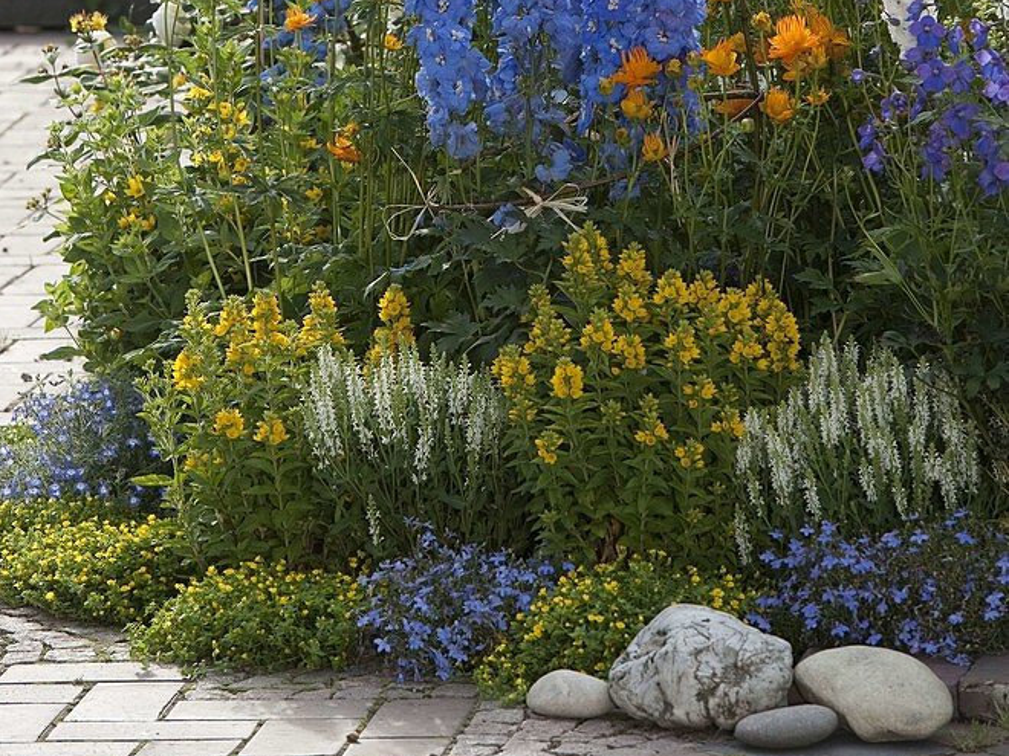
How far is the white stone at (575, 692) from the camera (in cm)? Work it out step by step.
Edges: (525, 701), (614, 708)
Physical span ≈ 11.1 cm
Apparent span = √((614 − 525)² + (708 − 701)²) = 89 px
Focal length ≈ 4180 px
Depth = focal length × physical span ÷ apparent span = 4180 × 11.1 ÷ 89 = 521.3 cm
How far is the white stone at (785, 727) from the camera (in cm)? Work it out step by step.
Edges: (734, 737), (838, 719)
Physical span ≈ 12.8 cm
Apparent span = √((838 − 734)² + (737 − 719)²) = 106 px
Depth = focal length × physical span ÷ apparent span = 4180 × 12.8 ÷ 106 = 504.8 cm
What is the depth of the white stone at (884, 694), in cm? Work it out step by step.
Edges: (799, 693), (951, 693)
Physical span ≈ 18.3 cm
Apparent span = 951 − 799 = 152 px
Depth = focal length × physical span ÷ apparent span = 4180 × 18.3 ÷ 152 = 503.2 cm
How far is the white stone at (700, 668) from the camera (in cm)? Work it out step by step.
Edges: (608, 675), (794, 675)
Physical span ≈ 22.8 cm
Apparent span = 794 − 608 = 186 px
Depth = focal length × physical span ÷ apparent span = 4180 × 22.8 ÷ 186 = 512.4 cm
